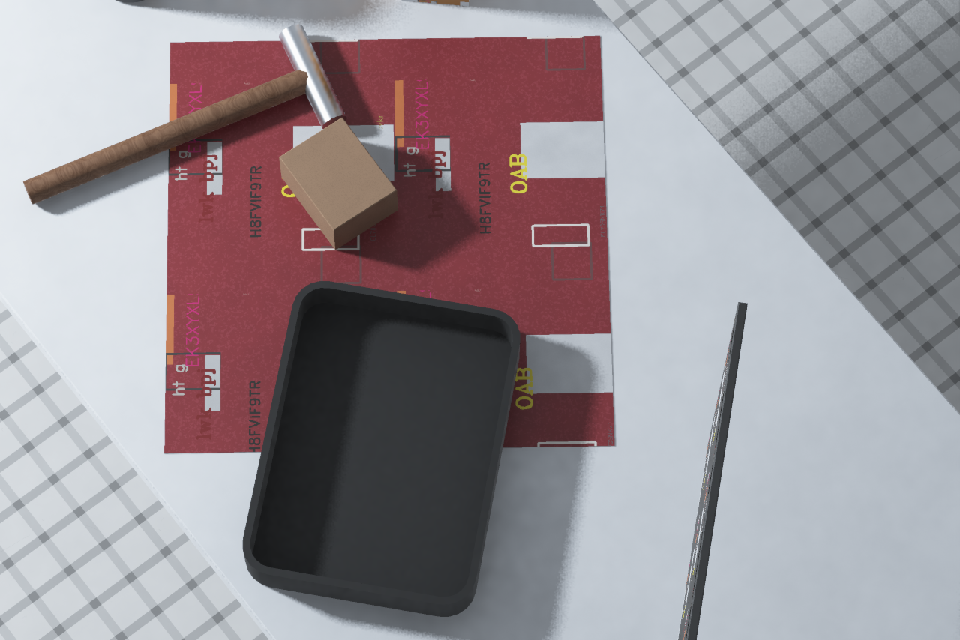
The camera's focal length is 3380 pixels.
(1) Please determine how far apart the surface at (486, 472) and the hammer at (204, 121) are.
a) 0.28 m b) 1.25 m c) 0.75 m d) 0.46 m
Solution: d)
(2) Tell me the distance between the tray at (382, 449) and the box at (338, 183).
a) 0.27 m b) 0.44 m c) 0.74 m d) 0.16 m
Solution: a)
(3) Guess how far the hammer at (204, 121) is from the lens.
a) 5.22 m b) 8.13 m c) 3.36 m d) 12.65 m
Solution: c)
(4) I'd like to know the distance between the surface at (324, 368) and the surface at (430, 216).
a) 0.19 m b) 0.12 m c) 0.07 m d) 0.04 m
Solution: a)
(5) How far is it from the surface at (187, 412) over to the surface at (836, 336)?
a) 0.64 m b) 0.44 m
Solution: a)
